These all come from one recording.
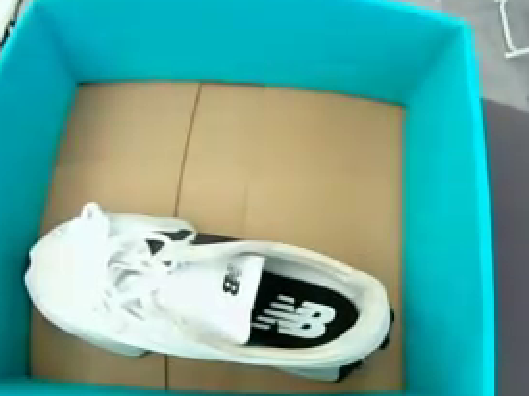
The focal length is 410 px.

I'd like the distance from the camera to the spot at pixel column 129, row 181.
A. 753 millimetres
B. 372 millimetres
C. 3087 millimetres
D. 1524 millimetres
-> B
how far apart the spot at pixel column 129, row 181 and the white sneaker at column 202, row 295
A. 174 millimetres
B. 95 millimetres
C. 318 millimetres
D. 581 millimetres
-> A
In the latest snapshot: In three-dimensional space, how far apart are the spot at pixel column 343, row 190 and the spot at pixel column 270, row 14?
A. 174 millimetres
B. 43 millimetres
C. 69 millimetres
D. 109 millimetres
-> A
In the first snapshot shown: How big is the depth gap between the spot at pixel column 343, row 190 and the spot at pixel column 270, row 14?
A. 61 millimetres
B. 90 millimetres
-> A
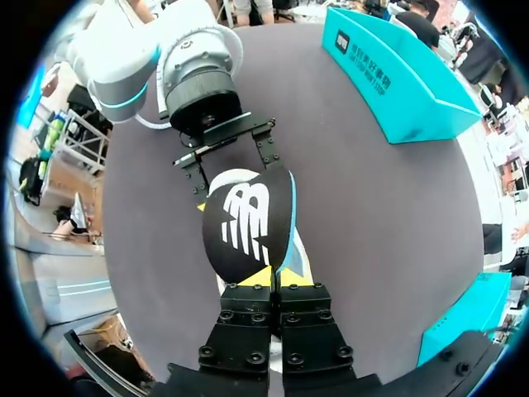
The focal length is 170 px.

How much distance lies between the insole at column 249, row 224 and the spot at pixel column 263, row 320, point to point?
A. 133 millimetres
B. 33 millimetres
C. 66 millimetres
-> C
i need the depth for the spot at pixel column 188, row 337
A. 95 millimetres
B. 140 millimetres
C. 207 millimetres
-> C
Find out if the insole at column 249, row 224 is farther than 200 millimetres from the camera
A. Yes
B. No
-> B
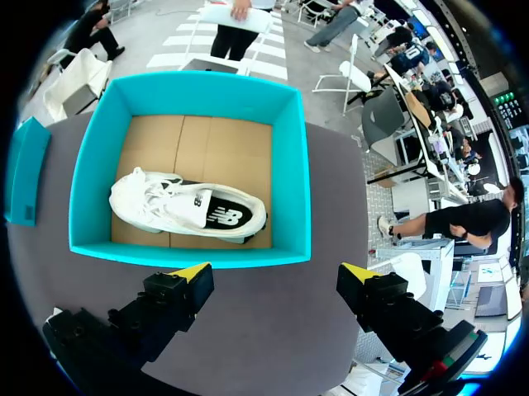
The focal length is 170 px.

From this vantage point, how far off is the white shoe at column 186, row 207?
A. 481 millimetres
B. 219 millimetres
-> B
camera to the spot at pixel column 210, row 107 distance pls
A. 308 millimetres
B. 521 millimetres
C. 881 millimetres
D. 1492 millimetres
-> A
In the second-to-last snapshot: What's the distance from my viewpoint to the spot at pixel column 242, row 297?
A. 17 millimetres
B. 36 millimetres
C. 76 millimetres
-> C
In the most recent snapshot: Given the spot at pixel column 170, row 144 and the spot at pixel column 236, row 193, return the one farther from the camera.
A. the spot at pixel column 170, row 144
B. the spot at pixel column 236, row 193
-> A
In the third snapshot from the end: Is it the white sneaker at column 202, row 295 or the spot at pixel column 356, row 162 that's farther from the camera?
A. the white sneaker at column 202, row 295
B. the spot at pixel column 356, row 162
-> B
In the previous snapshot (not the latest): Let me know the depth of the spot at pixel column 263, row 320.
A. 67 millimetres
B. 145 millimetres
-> A
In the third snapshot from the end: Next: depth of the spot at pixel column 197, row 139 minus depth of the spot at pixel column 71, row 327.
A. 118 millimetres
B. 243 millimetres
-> A
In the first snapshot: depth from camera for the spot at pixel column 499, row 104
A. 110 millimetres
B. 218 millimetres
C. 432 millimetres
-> C
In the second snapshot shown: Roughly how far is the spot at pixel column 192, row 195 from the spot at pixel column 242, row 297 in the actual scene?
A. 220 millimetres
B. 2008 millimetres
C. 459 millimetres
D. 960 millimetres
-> A
